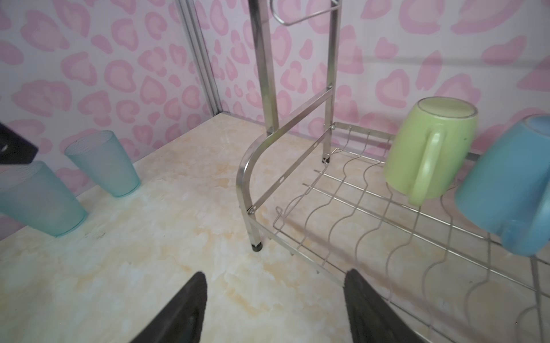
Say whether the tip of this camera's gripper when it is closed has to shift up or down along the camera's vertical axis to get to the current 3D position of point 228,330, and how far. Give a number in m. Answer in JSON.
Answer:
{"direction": "down", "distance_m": 0.122}

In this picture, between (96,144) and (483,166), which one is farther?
(96,144)

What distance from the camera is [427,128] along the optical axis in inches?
8.50

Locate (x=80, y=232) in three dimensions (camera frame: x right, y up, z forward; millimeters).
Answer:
(-357, -103, 355)

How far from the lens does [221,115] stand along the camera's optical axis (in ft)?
2.114

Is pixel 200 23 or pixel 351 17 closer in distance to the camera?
pixel 351 17

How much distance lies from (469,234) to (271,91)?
329mm

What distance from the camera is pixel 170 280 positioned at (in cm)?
27.2

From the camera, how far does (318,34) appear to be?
0.386m

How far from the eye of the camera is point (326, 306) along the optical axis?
23.0 centimetres

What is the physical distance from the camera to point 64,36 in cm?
39.9

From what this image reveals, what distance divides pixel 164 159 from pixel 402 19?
21.94 inches

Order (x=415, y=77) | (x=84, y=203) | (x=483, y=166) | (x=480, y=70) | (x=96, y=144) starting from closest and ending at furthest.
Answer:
(x=483, y=166)
(x=480, y=70)
(x=415, y=77)
(x=96, y=144)
(x=84, y=203)

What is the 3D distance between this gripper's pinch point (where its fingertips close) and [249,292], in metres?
0.186

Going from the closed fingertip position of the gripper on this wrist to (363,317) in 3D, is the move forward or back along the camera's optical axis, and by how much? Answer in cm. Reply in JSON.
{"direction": "back", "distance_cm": 2.2}

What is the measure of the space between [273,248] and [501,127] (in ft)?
1.282

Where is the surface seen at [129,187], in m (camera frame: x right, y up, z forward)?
(-0.306, -0.030, 0.409)

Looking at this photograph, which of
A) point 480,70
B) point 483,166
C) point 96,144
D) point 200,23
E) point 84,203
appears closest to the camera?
point 483,166

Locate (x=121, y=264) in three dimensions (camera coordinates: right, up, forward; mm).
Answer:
(-236, -134, 298)

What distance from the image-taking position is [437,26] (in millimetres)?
282

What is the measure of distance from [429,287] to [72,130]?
73.5cm

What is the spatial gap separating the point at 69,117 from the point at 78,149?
0.149 metres

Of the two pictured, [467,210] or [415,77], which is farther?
[415,77]

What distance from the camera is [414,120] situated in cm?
22.9

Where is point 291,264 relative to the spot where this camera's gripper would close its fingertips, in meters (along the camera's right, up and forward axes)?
(0.026, -0.071, 0.176)

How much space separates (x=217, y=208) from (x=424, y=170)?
0.315 metres

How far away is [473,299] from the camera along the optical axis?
0.219 meters
